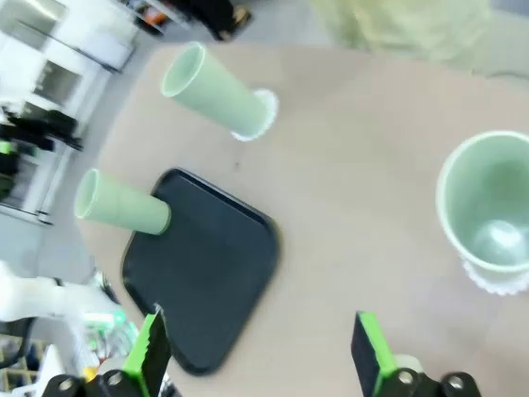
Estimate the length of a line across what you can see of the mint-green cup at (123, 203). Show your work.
Actual size ≈ 6.9 cm
Opposite edges: (119, 225), (128, 185)
Size in the image = sqrt((128 - 119)^2 + (225 - 185)^2) = 41 px
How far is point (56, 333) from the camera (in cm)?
293.1
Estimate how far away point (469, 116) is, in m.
0.33
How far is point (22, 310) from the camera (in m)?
0.69
